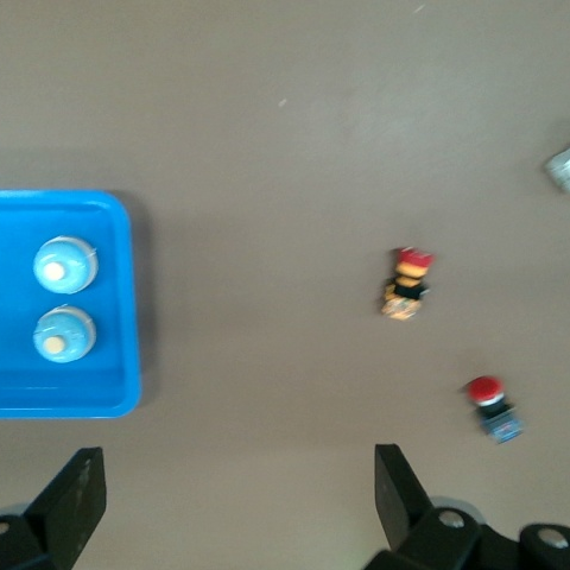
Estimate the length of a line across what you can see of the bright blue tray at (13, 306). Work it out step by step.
Physical span: about 26.0 cm
Opposite edges: (12, 191), (14, 417)
Apparent span = sqrt((14 - 12)^2 + (417 - 191)^2) = 226 px
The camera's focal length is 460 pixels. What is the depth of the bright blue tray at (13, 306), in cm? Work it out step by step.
Depth = focal length * physical span / apparent span = 460 * 26.0 / 226 = 52.9 cm
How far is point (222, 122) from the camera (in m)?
0.494
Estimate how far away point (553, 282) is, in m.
0.544
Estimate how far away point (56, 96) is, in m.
0.484
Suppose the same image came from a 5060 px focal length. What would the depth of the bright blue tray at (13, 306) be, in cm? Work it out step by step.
Depth = focal length * physical span / apparent span = 5060 * 26.0 / 226 = 582.1 cm
